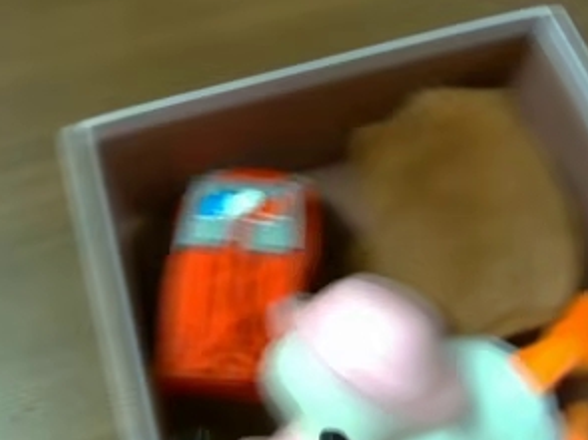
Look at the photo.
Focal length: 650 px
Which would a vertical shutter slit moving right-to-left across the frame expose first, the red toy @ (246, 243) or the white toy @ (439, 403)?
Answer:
the white toy
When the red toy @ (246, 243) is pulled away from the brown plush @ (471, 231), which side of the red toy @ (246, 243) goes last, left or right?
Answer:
right
